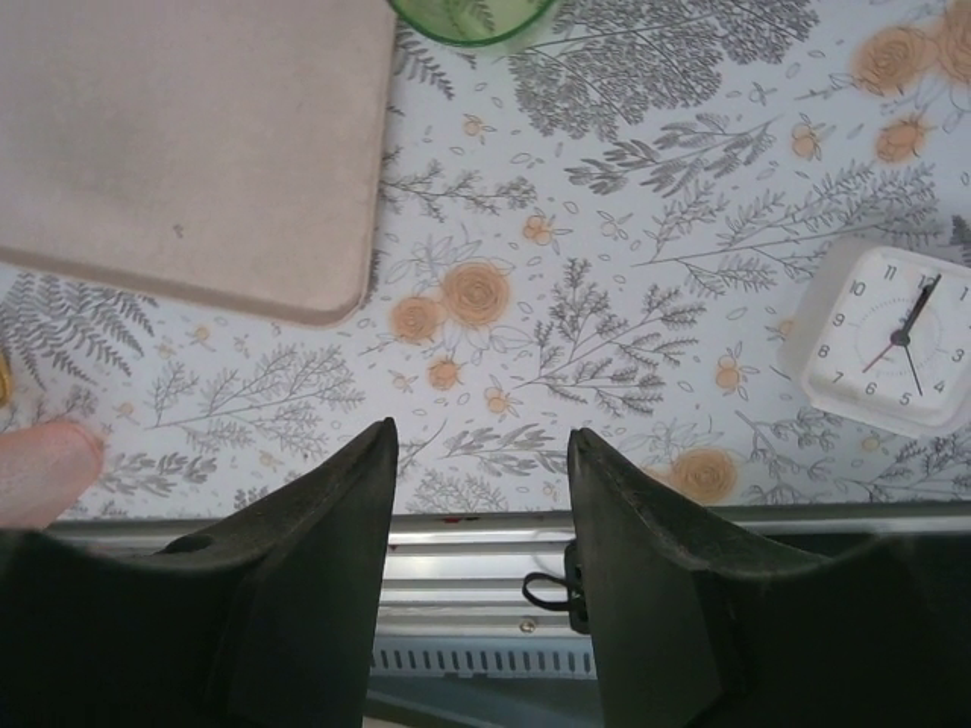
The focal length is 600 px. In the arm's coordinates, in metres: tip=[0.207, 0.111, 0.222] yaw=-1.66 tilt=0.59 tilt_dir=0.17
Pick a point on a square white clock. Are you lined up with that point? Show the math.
Square white clock: pixel (888, 343)
Spot straight below the gripper: (549, 289)
Error right in the image ≈ 0.175 m
Error up in the image ≈ -0.018 m
Image right, in the arm's axes = (cos(yaw), sin(yaw)) = (cos(-1.66), sin(-1.66)) = (-0.089, -0.996)
Image up, in the arm's axes = (-sin(yaw), cos(yaw)) = (0.996, -0.089)
Move = error right × image right + error up × image up = 0.175 × (-0.089, -0.996) + (-0.018) × (0.996, -0.089) = (-0.034, -0.173) m
New position = tip + move = (0.207, 0.111) + (-0.034, -0.173) = (0.173, -0.062) m
Distance to move = √((-0.034)² + (-0.173)²) = 0.176 m
Lined up (within 0.02 m)? 0.176 ≥ 0.02, so no
